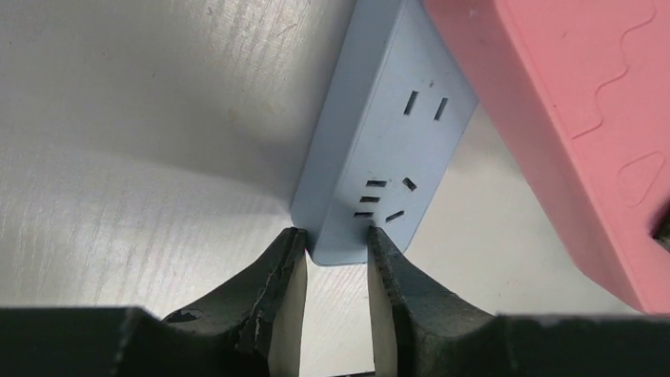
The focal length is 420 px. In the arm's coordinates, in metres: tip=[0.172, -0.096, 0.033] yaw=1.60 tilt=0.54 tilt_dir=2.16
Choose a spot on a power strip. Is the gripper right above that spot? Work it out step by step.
Power strip: at (401, 100)
Going straight down, the gripper lands at: (330, 236)
Gap right in the image: about 0.020 m
Gap up in the image: about 0.051 m
Image right, in the arm's axes = (cos(yaw), sin(yaw)) = (cos(1.60), sin(1.60)) = (-0.029, 1.000)
Image up, in the arm's axes = (-sin(yaw), cos(yaw)) = (-1.000, -0.029)
Move = gap right * image right + gap up * image up = 0.020 * (-0.029, 1.000) + 0.051 * (-1.000, -0.029) = (-0.052, 0.019) m
Target = tip + move = (0.172, -0.096) + (-0.052, 0.019) = (0.120, -0.077) m
Distance to move = sqrt((-0.052)^2 + 0.019^2) = 0.055 m
Lined up (within 0.02 m)? 0.055 >= 0.02, so no
